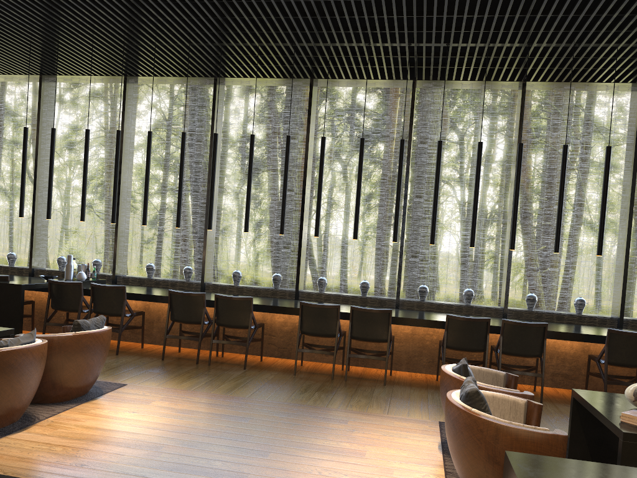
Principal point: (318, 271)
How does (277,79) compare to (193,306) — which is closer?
(193,306)

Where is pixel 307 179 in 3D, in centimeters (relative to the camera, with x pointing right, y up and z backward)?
(-16, 138, -823)

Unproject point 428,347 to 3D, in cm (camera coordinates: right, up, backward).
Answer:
(134, -93, -672)

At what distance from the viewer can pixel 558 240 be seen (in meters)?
6.43

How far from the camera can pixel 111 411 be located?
4.41m

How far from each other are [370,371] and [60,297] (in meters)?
3.91

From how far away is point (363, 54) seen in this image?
7.22m

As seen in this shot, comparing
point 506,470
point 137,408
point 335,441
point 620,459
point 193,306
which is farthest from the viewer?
point 193,306

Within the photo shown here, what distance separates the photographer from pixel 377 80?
7969mm

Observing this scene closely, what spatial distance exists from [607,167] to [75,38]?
22.4 feet

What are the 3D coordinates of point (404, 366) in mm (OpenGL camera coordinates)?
(1052, -1171, -6772)

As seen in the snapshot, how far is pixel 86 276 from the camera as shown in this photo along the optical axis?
777 centimetres

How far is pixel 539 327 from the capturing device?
18.8 feet

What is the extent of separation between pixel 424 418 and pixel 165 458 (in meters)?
2.31

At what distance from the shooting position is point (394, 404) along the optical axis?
521 cm

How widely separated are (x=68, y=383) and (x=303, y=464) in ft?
7.11

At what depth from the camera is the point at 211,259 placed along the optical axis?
344 inches

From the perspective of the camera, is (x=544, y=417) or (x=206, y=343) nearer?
(x=544, y=417)

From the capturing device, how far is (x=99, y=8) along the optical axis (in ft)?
20.2

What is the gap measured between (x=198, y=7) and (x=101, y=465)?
16.1 ft

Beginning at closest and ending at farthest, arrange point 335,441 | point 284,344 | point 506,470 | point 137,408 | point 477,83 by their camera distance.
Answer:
point 506,470 < point 335,441 < point 137,408 < point 284,344 < point 477,83

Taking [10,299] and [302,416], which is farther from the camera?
[10,299]

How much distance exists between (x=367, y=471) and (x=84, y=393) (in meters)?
2.64
